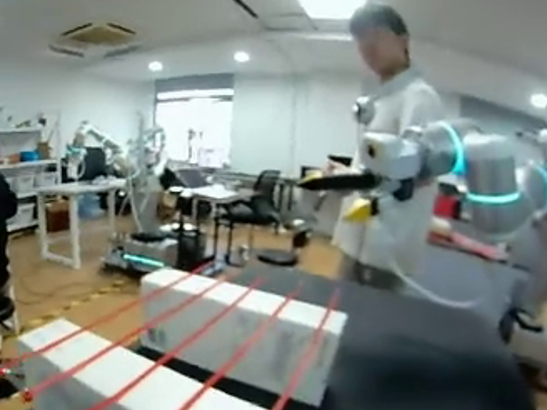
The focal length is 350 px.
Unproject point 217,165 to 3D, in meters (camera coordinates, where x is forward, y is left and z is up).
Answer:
(5.723, 0.885, 0.646)

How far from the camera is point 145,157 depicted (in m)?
3.070

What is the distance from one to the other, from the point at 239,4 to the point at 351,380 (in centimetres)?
344.8

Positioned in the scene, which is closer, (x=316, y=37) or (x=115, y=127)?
(x=316, y=37)

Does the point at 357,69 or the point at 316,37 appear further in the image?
the point at 357,69

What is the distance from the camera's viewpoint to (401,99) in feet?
3.223

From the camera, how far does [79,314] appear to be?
1980 millimetres

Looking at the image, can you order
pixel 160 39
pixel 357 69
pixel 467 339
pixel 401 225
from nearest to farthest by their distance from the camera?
1. pixel 467 339
2. pixel 401 225
3. pixel 160 39
4. pixel 357 69

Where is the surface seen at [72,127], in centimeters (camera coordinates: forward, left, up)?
(464.2, 289.4, 131.0)

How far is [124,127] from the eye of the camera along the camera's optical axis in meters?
5.562

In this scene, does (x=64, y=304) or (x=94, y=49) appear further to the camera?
(x=94, y=49)

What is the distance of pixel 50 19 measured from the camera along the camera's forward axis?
278.5cm

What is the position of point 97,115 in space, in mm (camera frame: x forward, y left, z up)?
(5034, 2663, 1543)

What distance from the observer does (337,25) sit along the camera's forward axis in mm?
3521

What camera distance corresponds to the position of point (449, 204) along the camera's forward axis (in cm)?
372.3

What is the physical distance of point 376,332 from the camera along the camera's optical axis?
2.051ft

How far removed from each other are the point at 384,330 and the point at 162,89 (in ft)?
20.033

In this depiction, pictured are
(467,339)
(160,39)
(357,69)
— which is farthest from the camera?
(357,69)

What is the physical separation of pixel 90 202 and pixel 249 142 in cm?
267.2

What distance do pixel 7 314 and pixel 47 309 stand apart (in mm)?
911

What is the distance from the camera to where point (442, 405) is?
41.3 centimetres

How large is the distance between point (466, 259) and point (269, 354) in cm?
157.5

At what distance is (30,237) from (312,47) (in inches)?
166.49
